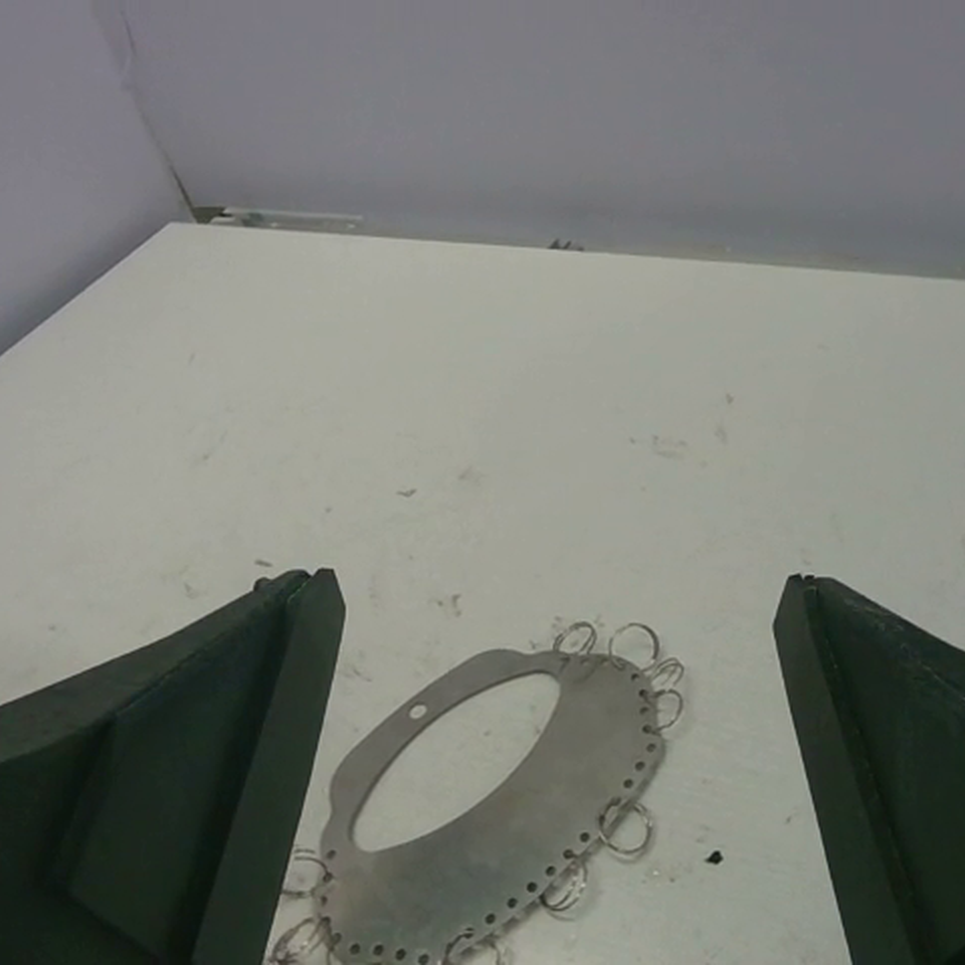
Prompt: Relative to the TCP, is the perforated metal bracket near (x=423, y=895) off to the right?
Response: no

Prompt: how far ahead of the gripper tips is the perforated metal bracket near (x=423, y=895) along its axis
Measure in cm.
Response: 1.6 cm

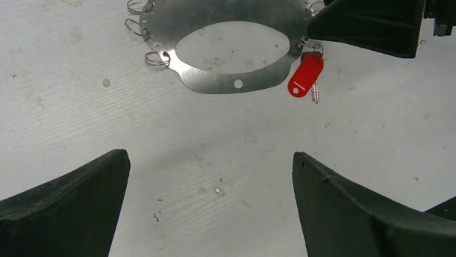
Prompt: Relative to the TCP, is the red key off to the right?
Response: yes

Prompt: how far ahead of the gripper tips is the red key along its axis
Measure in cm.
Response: 15.8 cm

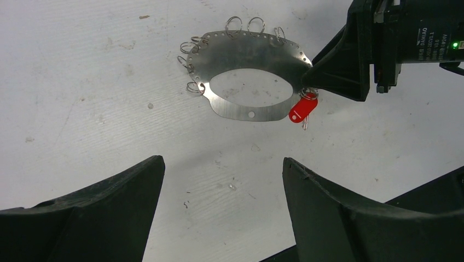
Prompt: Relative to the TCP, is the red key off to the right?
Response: yes

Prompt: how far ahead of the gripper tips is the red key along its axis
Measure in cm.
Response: 15.5 cm

